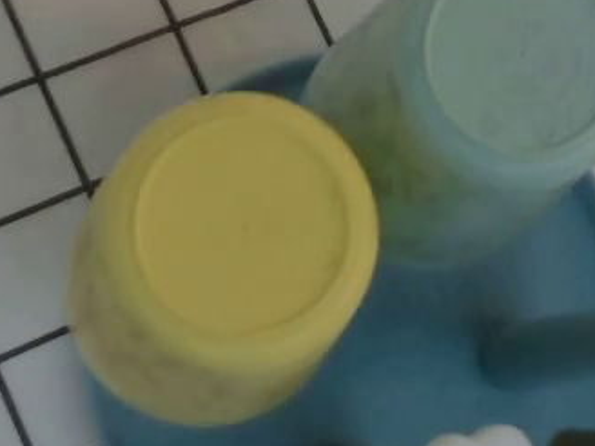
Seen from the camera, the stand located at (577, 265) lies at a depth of 38.5 cm.
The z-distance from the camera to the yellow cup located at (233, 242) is 22.6 cm.
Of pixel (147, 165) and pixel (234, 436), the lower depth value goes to pixel (147, 165).
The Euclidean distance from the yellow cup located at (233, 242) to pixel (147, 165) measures 2.4 cm.
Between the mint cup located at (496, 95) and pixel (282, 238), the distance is 5.5 cm.
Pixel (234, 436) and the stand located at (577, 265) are 13.4 cm apart.
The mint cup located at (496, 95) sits 23.5 cm from the camera.
